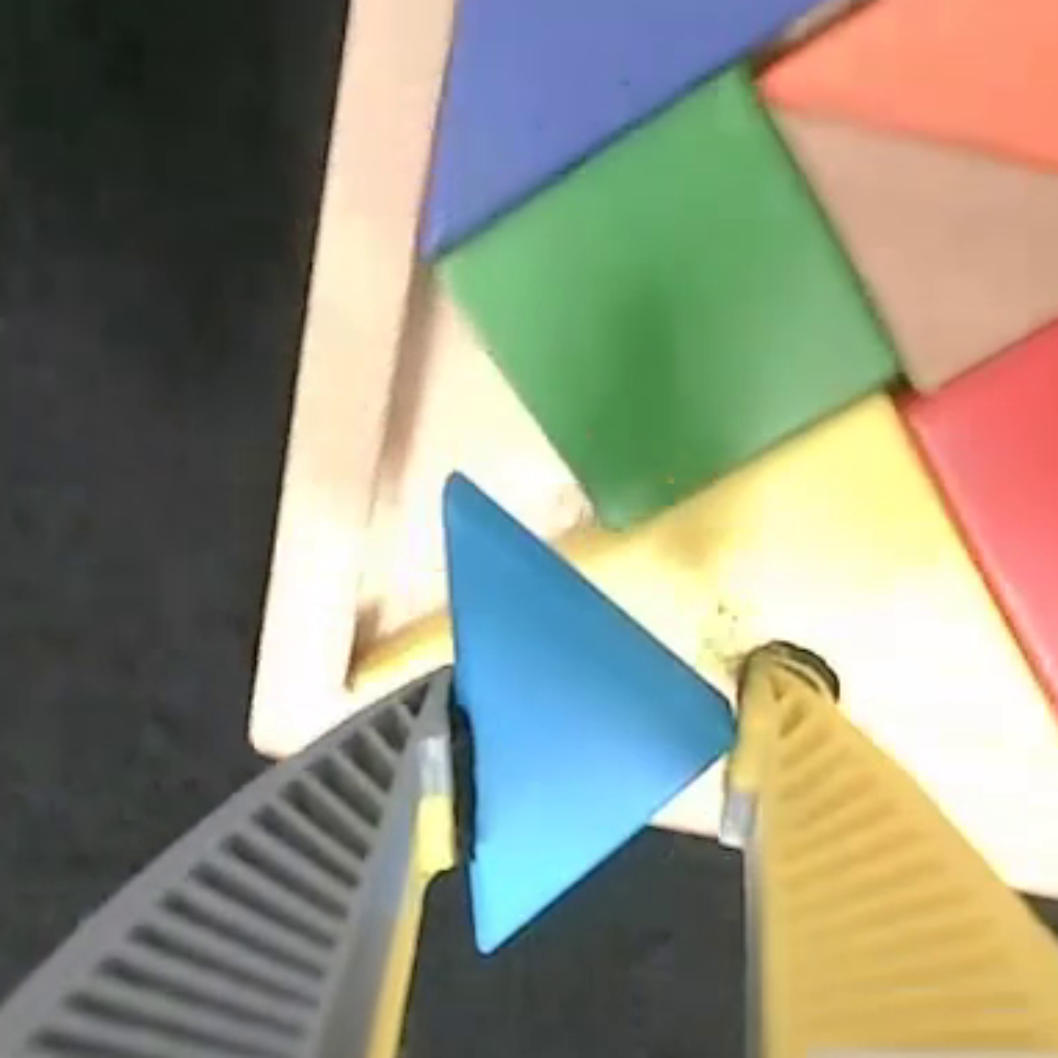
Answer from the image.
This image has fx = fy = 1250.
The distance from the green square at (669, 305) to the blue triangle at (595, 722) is 4.3 centimeters.
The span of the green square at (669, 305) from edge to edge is 3.5 centimeters.
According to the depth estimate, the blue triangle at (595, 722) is 11.5 centimeters from the camera.
